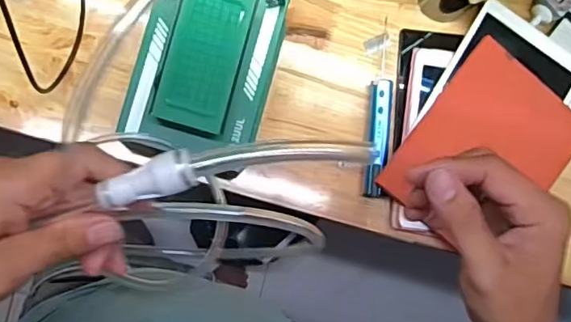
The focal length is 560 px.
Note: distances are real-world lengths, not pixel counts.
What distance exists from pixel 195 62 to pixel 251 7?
0.09 metres

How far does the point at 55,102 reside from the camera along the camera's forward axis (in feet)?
2.29

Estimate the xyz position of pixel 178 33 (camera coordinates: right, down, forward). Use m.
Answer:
(-0.113, -0.133, 0.597)

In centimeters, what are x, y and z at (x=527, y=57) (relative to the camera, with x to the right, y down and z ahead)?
(32.7, -13.8, 78.0)

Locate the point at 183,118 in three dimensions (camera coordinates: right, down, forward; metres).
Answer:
(-0.110, -0.045, 0.600)

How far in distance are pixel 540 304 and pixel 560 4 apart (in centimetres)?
61.1

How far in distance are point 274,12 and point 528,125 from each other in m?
0.37

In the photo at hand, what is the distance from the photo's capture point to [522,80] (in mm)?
750

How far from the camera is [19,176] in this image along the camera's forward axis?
0.26 m

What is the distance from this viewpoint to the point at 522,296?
1.004 feet

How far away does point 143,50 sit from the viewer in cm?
63.1

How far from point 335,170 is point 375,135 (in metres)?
0.07

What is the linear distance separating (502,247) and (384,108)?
0.44 metres

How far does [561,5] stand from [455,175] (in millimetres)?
599

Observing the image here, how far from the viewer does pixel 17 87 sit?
68.3 centimetres

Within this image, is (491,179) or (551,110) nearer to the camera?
(491,179)

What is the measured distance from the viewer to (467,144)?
74.8 cm

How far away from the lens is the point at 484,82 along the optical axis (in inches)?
29.54

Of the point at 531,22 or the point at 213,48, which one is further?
the point at 531,22

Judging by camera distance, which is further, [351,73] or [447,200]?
[351,73]

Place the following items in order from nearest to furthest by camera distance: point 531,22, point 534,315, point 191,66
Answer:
point 534,315, point 191,66, point 531,22

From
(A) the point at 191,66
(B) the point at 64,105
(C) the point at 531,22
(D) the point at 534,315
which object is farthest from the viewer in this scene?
(C) the point at 531,22

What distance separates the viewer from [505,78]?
749 millimetres
